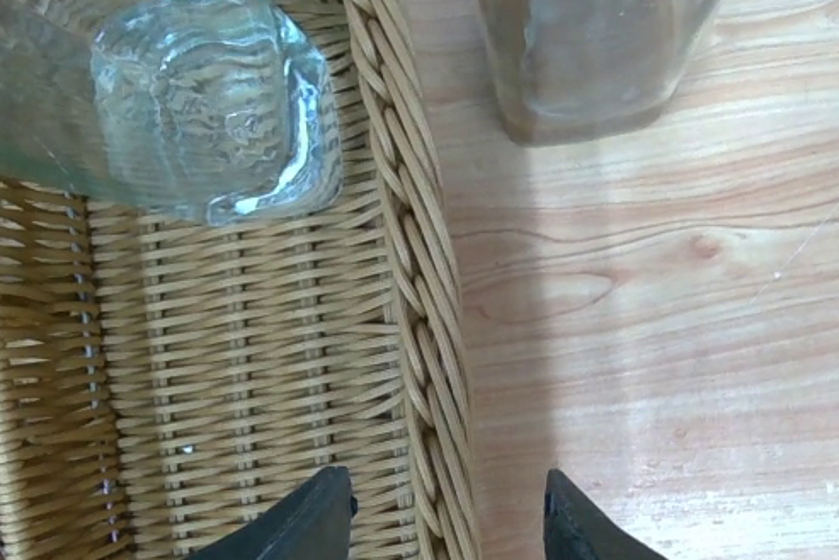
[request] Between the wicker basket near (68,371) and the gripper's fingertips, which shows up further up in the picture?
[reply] The wicker basket near (68,371) is further up in the picture.
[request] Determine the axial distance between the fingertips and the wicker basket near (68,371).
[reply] 7.2 cm forward.
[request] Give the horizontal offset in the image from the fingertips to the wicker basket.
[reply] About 12.1 cm left, I think.
